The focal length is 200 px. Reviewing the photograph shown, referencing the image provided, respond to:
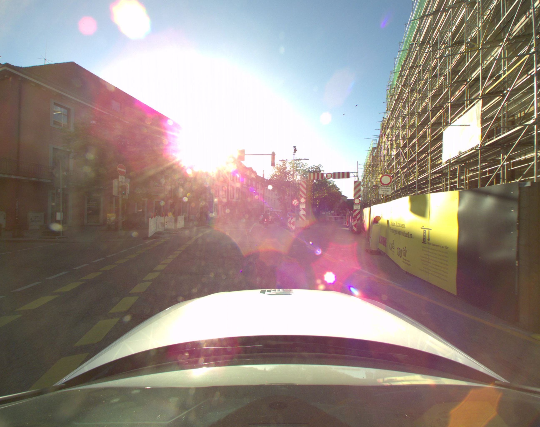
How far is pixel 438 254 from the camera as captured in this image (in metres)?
4.23

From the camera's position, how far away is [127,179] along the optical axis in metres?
11.8

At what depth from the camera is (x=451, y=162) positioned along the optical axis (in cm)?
1068

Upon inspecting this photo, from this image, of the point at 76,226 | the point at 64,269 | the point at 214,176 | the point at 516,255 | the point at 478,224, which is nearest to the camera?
the point at 516,255

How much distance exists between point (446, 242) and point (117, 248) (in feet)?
34.5

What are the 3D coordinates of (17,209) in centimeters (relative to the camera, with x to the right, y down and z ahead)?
(-1832, -23, 1444)

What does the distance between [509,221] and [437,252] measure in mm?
1505

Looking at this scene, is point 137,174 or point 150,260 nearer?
point 150,260

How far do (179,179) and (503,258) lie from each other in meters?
15.4

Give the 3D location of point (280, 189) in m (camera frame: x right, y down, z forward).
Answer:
(1.19, -4.22, 38.40)

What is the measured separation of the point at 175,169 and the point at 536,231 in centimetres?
1544

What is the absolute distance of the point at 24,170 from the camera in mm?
14906

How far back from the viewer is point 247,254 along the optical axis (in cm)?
699

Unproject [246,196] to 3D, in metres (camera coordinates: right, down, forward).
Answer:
(-6.70, -3.81, 49.63)

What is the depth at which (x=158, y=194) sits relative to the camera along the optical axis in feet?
85.4

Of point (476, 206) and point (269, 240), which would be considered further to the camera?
point (269, 240)

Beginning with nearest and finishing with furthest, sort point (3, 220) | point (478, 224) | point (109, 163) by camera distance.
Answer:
point (478, 224) → point (109, 163) → point (3, 220)

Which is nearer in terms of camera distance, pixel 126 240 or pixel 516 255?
pixel 516 255

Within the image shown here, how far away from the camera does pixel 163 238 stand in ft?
35.3

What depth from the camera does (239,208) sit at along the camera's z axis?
46.9 metres

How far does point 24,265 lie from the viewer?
5.70 meters

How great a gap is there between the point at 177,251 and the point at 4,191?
17117 millimetres

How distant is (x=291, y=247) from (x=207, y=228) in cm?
1098
